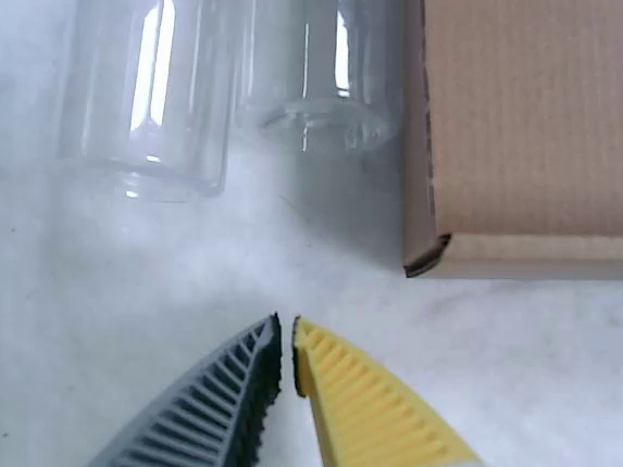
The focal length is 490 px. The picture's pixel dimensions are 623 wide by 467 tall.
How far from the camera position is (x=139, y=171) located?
167 millimetres

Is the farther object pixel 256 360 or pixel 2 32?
pixel 2 32

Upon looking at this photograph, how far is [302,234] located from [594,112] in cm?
9.8

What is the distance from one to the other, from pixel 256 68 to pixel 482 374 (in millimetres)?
129

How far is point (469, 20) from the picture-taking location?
0.517 ft

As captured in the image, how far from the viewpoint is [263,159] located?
6.73 inches

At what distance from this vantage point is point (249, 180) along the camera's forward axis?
16.9 cm

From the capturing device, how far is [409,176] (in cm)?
16.4

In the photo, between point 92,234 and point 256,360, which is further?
point 92,234

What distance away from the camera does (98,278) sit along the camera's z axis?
0.547ft

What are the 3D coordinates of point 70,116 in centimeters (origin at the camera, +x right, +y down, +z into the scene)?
(-8.4, -4.1, 17.3)

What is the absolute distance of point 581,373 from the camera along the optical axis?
16.3 cm

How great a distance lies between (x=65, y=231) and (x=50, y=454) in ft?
0.239

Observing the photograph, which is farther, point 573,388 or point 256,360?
point 573,388

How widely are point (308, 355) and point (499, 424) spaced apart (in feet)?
0.274

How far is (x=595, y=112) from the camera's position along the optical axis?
152 millimetres

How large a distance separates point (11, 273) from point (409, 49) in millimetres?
154

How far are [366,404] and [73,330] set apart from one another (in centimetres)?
11.2

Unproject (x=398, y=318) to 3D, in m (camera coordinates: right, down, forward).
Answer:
(0.029, 0.029, 0.164)

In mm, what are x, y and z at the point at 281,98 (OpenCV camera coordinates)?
(-10, -46, 168)

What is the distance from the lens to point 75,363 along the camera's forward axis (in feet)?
0.532
